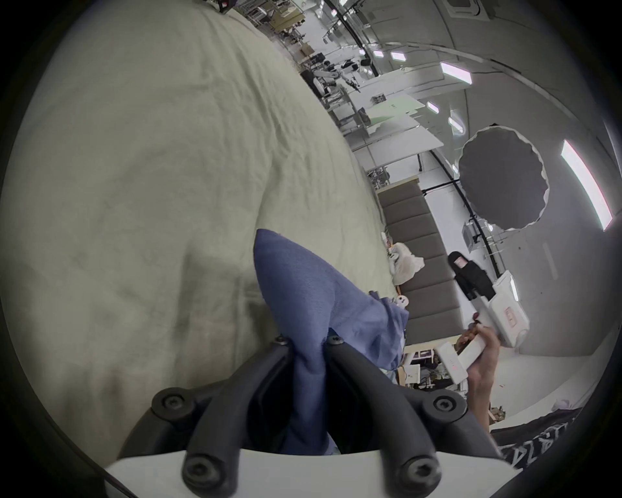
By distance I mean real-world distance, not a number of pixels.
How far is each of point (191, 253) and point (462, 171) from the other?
174.8 cm

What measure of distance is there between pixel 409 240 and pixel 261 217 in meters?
1.144

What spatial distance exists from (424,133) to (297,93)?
10.763 feet

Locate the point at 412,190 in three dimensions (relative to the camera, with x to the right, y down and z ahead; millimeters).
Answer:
(750, -437, 1181)

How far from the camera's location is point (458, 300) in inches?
30.96

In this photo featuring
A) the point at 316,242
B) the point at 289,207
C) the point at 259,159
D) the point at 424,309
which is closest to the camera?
the point at 259,159

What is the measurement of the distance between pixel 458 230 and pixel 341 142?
280.73 inches

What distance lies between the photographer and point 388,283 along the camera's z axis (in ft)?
2.269

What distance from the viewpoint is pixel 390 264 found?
880 millimetres

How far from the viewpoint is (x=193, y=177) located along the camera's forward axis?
99mm

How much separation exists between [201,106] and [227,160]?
61 millimetres

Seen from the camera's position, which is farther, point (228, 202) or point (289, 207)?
point (289, 207)

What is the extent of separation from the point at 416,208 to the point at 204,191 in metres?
1.313

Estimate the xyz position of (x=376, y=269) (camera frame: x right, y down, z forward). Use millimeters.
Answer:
(202, 63, 545)

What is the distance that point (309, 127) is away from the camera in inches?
14.69

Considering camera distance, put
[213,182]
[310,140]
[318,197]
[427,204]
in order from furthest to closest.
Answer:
[427,204] > [310,140] > [318,197] > [213,182]

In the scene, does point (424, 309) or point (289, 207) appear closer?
point (289, 207)

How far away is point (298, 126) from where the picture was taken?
0.310 m

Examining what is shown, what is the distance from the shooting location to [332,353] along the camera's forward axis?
0.251 feet

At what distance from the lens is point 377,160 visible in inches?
105.76

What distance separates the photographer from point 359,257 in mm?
398

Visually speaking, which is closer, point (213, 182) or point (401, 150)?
point (213, 182)

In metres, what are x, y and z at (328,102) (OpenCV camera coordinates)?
(0.395, -3.297, 3.264)
